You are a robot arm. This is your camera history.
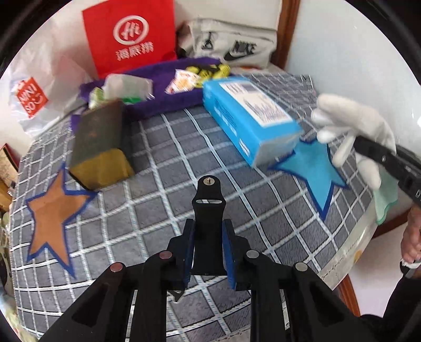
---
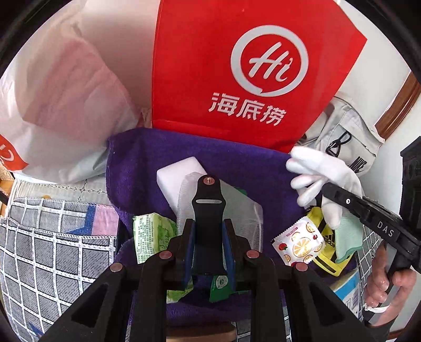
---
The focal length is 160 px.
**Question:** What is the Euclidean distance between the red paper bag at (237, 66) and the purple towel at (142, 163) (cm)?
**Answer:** 14.4cm

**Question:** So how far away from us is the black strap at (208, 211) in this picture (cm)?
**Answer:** 12.8cm

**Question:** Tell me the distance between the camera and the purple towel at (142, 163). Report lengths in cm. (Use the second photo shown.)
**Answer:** 17.2cm

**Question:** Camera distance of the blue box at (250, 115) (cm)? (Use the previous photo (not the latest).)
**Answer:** 18.9cm

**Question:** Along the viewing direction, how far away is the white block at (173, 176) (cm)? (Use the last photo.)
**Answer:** 16.9cm

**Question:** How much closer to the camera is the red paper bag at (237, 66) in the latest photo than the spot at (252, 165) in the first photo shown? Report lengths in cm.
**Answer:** 8.6cm

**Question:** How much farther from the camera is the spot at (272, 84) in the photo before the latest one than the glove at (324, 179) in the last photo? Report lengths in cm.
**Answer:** 21.4cm

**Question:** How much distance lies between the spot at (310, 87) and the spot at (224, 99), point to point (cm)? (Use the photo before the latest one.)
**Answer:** 44.6cm

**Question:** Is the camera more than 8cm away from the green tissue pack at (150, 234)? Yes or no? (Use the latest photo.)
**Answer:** Yes

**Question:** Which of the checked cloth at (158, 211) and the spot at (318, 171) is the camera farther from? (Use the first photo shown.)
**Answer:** The spot at (318, 171)

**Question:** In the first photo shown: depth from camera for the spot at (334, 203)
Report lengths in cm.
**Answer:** 19.1cm

